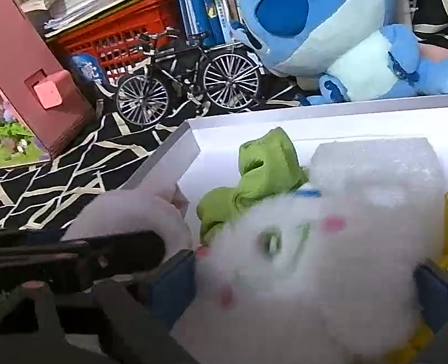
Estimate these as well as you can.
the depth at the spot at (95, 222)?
Roughly 19.8 centimeters
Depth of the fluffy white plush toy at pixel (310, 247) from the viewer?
Roughly 13.8 centimeters
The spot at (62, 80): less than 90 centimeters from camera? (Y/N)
Y
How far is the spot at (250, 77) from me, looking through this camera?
Roughly 43.8 centimeters
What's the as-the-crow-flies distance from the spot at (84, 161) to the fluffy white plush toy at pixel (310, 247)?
Roughly 38.1 centimeters
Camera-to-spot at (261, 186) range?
Roughly 19.4 centimeters
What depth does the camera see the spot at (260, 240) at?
Roughly 14.6 centimeters
